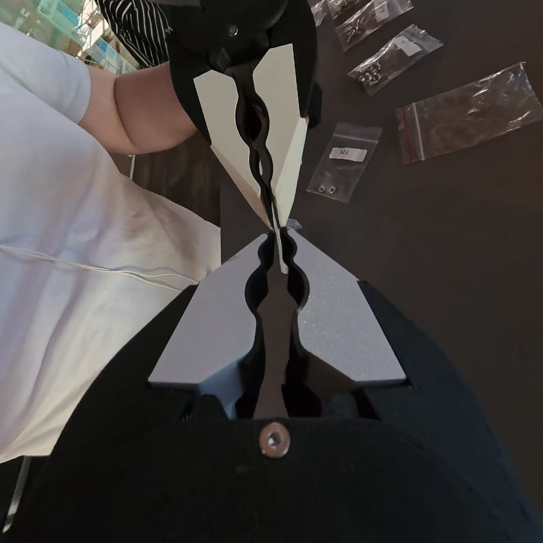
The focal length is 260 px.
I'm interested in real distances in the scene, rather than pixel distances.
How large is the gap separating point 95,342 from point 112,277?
5.8cm

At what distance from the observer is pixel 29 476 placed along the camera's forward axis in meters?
1.457

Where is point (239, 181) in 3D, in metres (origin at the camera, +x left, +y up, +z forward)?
(0.020, 0.057, 0.162)

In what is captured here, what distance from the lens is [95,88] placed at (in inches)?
12.83

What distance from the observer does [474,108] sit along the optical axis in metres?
0.164

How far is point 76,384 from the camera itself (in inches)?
9.32

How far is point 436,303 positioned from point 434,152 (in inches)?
4.02

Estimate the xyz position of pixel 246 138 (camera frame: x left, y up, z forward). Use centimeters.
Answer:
(1.5, 8.0, 15.5)

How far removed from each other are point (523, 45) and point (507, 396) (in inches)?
8.39

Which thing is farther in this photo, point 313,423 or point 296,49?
point 296,49

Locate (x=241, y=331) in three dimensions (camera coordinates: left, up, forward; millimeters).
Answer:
(9, -17, 79)

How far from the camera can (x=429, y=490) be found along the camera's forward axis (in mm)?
45

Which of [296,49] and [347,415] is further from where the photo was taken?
[296,49]

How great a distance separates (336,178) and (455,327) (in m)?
0.132

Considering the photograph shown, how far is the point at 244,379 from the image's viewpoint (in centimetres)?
7.3

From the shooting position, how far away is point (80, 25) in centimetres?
262.4

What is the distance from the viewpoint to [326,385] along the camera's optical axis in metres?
0.069

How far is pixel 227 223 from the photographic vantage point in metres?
0.261

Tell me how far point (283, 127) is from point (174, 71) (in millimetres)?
79

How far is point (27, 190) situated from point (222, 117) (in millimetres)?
186
